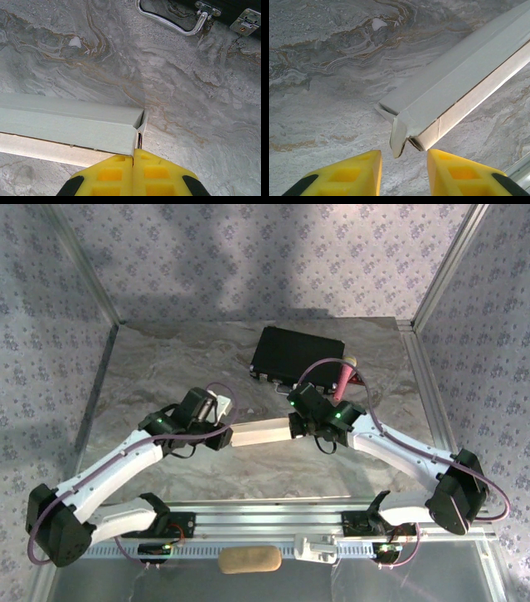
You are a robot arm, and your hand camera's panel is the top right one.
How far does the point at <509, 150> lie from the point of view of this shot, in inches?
9.8 in from the camera.
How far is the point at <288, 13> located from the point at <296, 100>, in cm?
12.0 cm
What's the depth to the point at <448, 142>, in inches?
Its depth is about 9.3 in.
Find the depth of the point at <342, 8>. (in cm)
Roughly 22.8 cm.
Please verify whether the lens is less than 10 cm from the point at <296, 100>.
no
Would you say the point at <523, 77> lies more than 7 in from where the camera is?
yes
